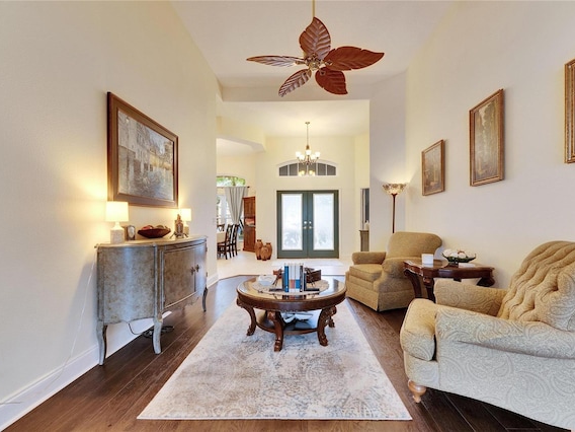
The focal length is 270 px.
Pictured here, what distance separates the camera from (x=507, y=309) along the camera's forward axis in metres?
1.74

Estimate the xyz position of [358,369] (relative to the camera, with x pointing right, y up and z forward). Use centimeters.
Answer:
(56, -120, 209)

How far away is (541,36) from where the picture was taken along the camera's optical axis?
2.05 meters

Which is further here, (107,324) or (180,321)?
(180,321)

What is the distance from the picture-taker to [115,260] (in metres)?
2.29

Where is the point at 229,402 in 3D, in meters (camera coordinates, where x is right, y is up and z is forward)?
(-0.37, -1.20, 1.75)

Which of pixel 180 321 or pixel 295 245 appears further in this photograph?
pixel 295 245

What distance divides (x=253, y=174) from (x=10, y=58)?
24.8 feet

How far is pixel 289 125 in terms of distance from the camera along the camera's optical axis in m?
7.00

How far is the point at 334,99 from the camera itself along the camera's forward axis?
214 inches

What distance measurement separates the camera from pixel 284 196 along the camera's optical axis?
8178 mm

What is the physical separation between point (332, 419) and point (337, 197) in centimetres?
680

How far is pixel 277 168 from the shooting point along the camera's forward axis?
8.13m

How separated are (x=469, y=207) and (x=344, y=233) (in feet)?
16.3

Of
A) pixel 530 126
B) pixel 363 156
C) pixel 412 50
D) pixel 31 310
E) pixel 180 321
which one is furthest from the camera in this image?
pixel 363 156

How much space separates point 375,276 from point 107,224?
3.00 metres

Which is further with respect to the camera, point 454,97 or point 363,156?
point 363,156

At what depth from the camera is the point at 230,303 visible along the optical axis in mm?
3844

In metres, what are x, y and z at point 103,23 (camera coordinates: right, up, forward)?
(-1.60, 1.68, 2.41)

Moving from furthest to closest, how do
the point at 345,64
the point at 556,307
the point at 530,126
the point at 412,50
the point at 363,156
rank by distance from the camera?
the point at 363,156, the point at 412,50, the point at 345,64, the point at 530,126, the point at 556,307

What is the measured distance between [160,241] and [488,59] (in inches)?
145

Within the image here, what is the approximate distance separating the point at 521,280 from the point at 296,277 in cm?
176

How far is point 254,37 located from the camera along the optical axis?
398 cm
